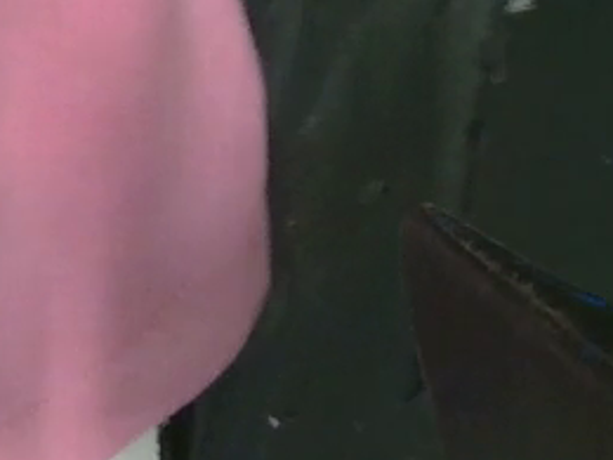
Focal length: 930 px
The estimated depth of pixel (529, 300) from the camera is 11 centimeters.
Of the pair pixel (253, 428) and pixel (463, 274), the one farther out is pixel (253, 428).
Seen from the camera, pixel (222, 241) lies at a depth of 18 centimeters.
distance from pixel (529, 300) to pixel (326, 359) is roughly 11 centimeters
